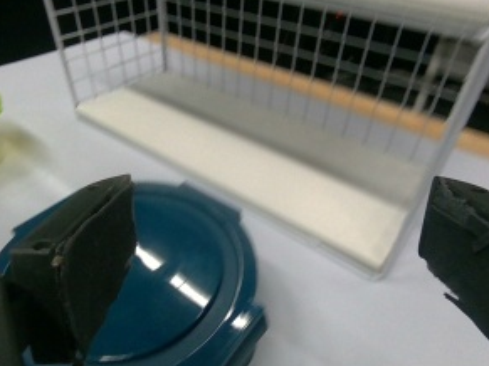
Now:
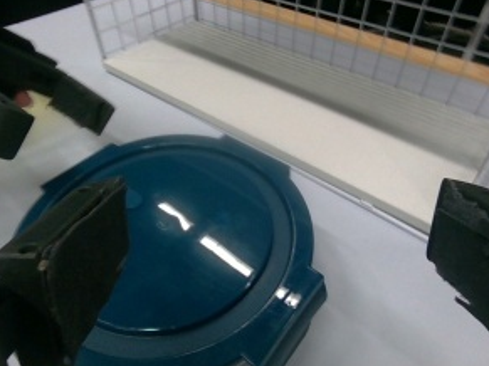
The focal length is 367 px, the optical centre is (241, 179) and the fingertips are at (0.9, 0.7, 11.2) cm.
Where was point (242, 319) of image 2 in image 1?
[192, 347]
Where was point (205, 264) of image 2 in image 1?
[163, 298]
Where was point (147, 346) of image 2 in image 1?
out of view
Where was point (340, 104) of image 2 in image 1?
[292, 151]
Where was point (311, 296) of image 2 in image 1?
[252, 327]
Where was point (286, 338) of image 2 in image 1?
[229, 363]
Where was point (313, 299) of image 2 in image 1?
[253, 330]
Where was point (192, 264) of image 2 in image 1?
[151, 298]
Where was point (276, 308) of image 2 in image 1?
[221, 336]
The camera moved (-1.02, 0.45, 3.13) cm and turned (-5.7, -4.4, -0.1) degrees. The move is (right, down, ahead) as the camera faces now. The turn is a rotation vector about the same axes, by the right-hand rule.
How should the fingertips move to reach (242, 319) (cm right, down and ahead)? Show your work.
Same point in image 1: (192, 347)
Lens distortion: small
Without the rotation = (192, 347) rotated by (5.7, 4.4, 0.1) degrees = (222, 304)
Disparity in x = 222 - 242 = -20 px
Pixels from centre = 222 - 241 = -19 px
Depth = (focal length · move right - pixels from centre · move ahead) / disparity = (367 · (-1.02) - (-19) · 3.13) / (-20) = (-374.34 - (-59.47)) / (-20) = -314.87 / (-20) = 15.7 cm
Right of the camera = (x - centre x) · depth / focal length = (242 - 241) · 15.7 / 367 = 0.0 cm
Down from the camera = (y - centre y) · depth / focal length = (319 - 179) · 15.7 / 367 = 6.0 cm
Offset = (right, down, depth) - fingertips = (0.0, 6.0, 15.7) - (0.9, 0.7, 11.2) = (-0.9, 5.3, 4.5) cm
Would the fingertips close on that exact spot? no
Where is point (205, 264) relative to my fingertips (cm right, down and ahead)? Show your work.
Same point in image 1: (163, 298)
Lens distortion: small, but there's too little parallax to triangulate reliably
Depth by eye ≈ 16.7 cm
Right of the camera = (x - centre x) · depth / focal length = (205 - 241) · 16.7 / 367 = -1.6 cm
Down from the camera = (y - centre y) · depth / focal length = (264 - 179) · 16.7 / 367 = 3.9 cm
Offset = (right, down, depth) - fingertips = (-1.6, 3.9, 16.7) - (0.9, 0.7, 11.2) = (-2.5, 3.2, 5.5) cm
Would the fingertips close on that exact spot? no
